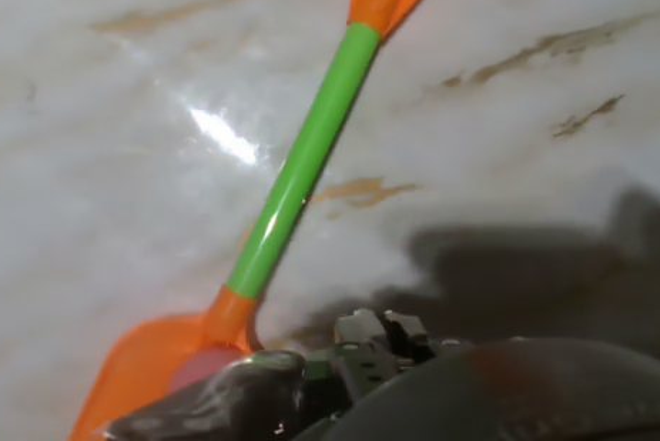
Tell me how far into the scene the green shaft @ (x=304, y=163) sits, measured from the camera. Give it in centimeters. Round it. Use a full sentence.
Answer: The distance from the camera to the green shaft @ (x=304, y=163) is 36 cm.
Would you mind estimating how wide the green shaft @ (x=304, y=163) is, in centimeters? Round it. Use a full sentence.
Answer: The green shaft @ (x=304, y=163) measures 2 cm across.
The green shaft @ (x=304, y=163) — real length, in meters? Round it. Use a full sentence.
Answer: The span of the green shaft @ (x=304, y=163) along its longest direction is 0.16 m.
